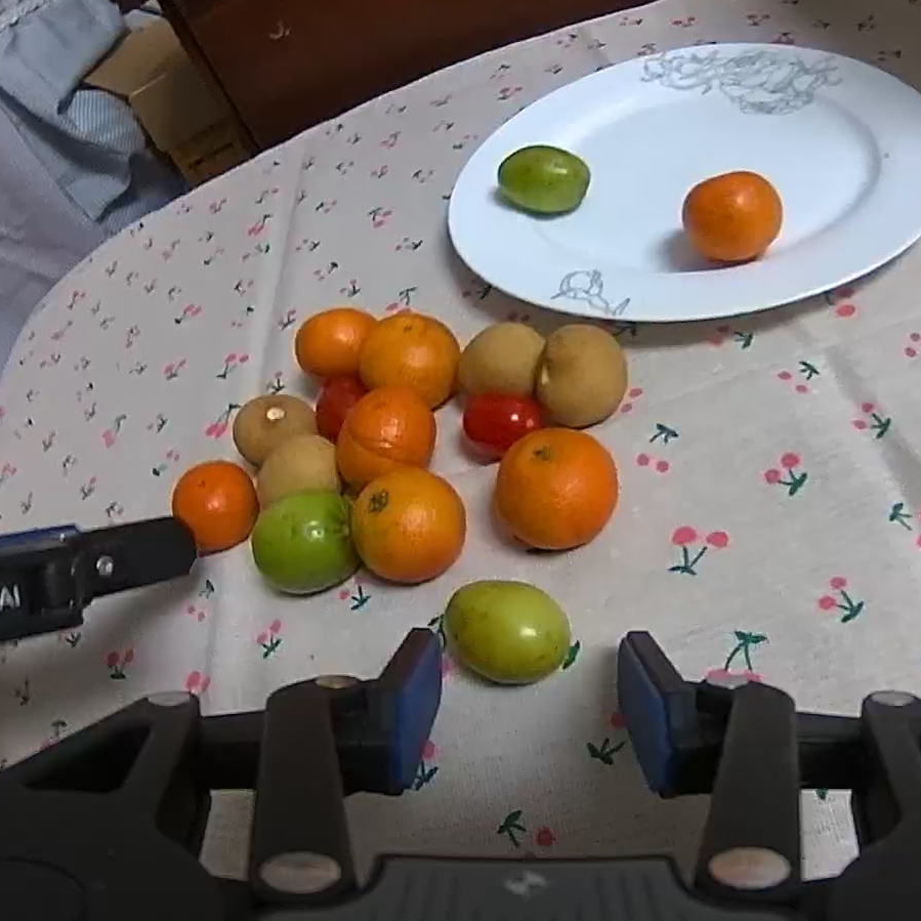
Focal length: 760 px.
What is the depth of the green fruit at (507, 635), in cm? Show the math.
Physical size ≈ 2.4 cm
Edge pixels: (507, 581), (507, 683)
Apparent size = 683 − 581 = 102 px
Depth = focal length × physical size ÷ apparent size = 760 × 2.4 ÷ 102 = 17.9 cm
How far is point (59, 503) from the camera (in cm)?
30.0
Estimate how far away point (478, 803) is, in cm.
16.1
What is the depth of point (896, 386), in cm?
19.5
